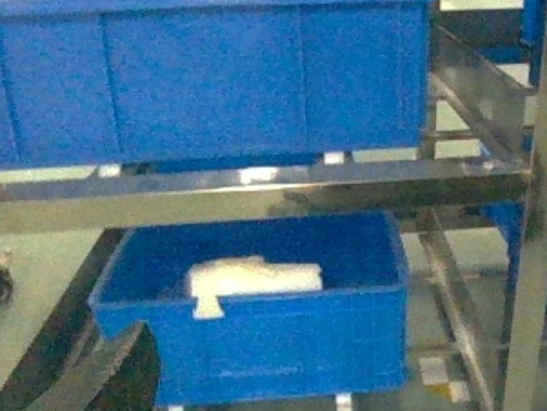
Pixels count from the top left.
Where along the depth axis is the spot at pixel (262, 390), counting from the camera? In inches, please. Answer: About 41.2 in.
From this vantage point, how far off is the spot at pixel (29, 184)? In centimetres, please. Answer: About 78.3 cm.
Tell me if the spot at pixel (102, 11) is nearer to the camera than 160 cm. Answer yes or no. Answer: Yes.
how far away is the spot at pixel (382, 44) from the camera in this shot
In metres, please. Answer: About 0.726 m.
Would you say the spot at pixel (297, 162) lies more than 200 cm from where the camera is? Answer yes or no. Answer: No.
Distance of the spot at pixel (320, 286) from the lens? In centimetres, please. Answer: About 100.3 cm.
